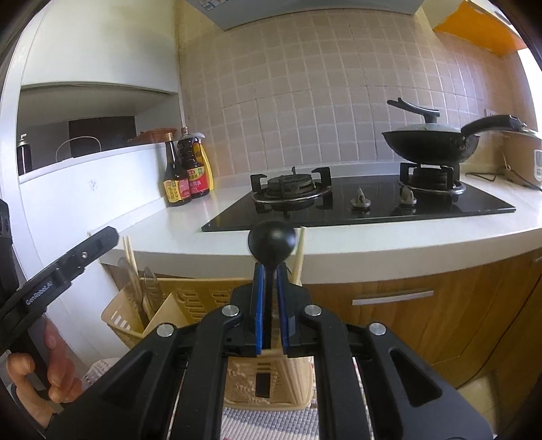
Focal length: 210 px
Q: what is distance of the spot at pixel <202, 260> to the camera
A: 31.5 centimeters
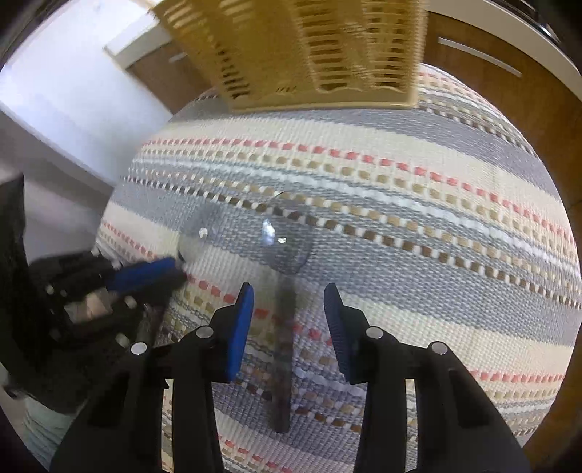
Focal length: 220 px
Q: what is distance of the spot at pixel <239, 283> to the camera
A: 15.3 centimeters
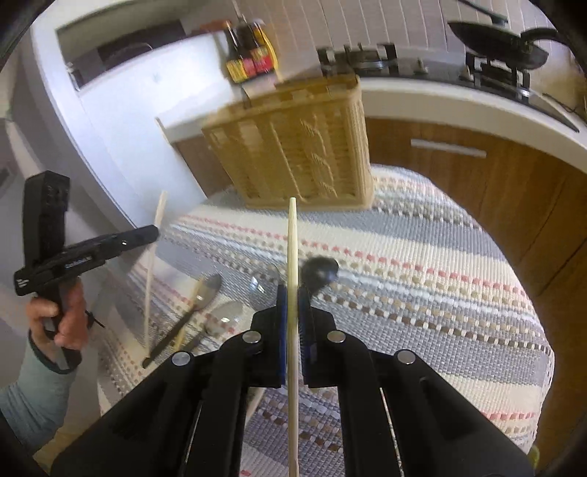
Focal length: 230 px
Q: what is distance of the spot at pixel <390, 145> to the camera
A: 35.0 centimeters
